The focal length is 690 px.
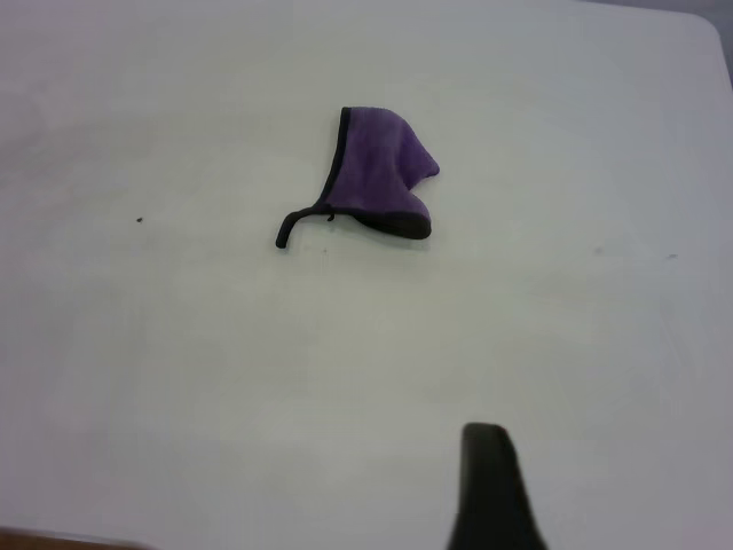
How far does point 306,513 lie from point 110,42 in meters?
0.470

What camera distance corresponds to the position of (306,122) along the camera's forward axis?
62.0 cm

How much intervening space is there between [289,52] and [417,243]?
24.0 cm

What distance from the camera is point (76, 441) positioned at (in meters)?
0.473

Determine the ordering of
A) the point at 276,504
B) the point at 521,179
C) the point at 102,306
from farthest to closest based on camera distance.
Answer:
the point at 521,179, the point at 102,306, the point at 276,504

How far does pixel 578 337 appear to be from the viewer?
0.526 metres

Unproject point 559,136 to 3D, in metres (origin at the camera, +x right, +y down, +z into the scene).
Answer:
(0.177, -0.128, 0.623)

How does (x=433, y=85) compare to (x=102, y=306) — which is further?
(x=433, y=85)

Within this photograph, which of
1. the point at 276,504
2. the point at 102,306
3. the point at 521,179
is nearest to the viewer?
the point at 276,504

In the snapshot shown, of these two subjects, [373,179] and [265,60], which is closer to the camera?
[373,179]

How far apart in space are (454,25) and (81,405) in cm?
48.5

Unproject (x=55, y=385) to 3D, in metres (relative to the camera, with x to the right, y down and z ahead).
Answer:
(-0.213, 0.073, 0.492)

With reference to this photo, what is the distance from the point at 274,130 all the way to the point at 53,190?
0.620ft

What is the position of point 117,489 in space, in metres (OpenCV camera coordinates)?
(-0.158, 0.136, 0.459)

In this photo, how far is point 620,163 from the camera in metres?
0.610

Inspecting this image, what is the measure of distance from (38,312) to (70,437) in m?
0.103

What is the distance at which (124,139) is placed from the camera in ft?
1.977

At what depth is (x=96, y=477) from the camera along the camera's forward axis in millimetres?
462

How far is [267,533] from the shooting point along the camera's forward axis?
0.449m

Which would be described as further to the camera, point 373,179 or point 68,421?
point 373,179

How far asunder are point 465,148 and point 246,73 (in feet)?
0.700

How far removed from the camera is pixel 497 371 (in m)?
0.509

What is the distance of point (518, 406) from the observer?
19.59 inches
